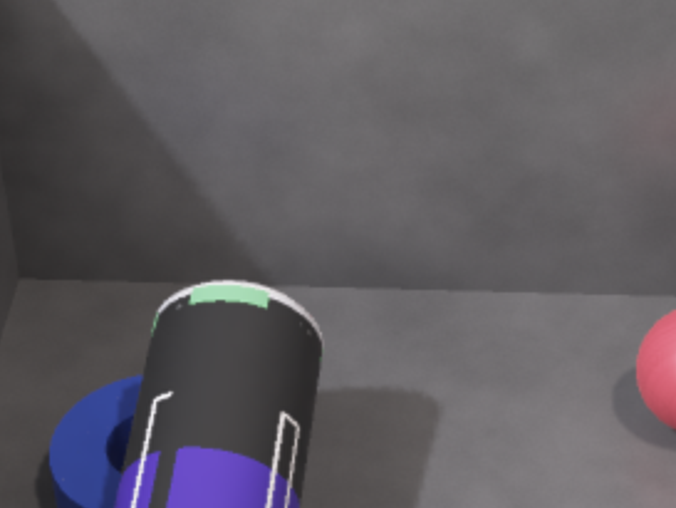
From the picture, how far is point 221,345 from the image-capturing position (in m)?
0.613

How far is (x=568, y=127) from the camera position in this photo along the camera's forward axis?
69.5 cm

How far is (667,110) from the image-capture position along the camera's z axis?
27.06 inches

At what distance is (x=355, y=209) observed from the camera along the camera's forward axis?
2.378ft

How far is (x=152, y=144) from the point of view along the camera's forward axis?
0.714 meters

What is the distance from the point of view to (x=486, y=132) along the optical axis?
69.9 centimetres

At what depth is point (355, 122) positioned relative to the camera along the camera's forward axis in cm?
70.1

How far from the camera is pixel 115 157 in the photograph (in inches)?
28.30
